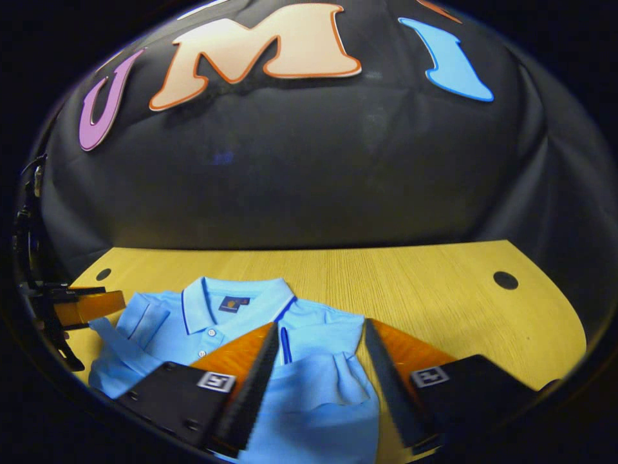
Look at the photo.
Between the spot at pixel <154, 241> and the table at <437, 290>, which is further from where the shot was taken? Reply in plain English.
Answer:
The spot at pixel <154, 241>.
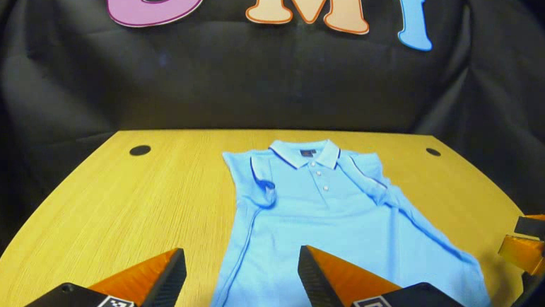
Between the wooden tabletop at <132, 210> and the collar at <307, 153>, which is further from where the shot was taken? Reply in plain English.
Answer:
The collar.
